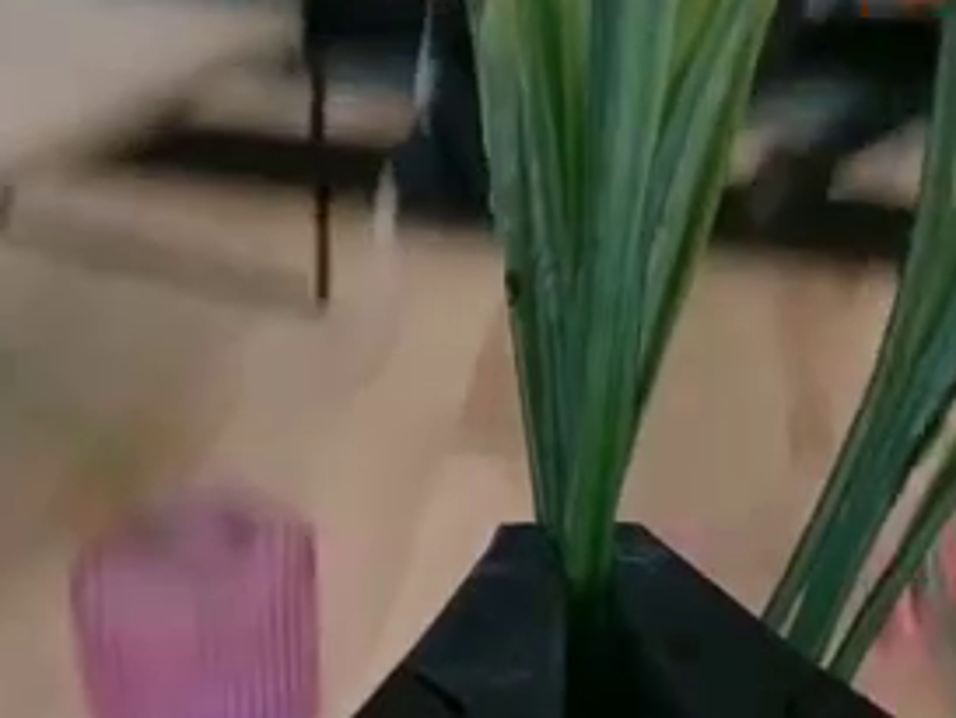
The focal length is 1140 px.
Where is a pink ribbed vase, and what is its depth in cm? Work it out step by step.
Pixel: (204, 628)
Endpoints: (80, 650), (316, 622)
Size in the image = √((316 − 80)² + (650 − 622)²) = 238 px
True size ≈ 6.5 cm
Distance = focal length × true size ÷ size in the image = 1140 × 6.5 ÷ 238 = 31.1 cm
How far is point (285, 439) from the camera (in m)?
0.47
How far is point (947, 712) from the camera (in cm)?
36.2
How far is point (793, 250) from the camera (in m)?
0.62
